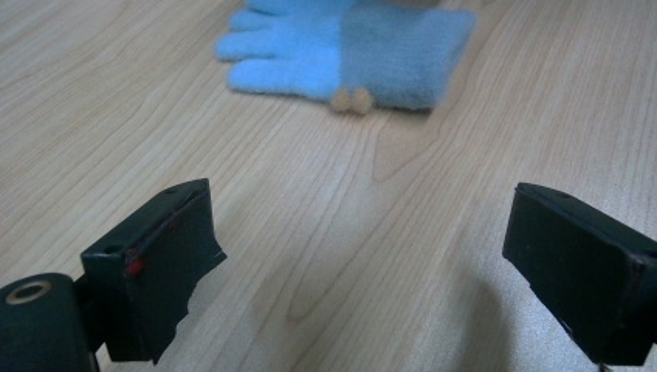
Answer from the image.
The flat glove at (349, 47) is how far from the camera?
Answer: 16 cm.
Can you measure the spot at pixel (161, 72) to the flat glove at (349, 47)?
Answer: 11 cm.
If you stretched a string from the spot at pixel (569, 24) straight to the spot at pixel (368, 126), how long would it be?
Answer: 12 cm.
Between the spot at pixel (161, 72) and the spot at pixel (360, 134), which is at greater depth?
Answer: The spot at pixel (161, 72).
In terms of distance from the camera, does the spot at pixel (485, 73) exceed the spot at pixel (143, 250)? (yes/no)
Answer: Yes.
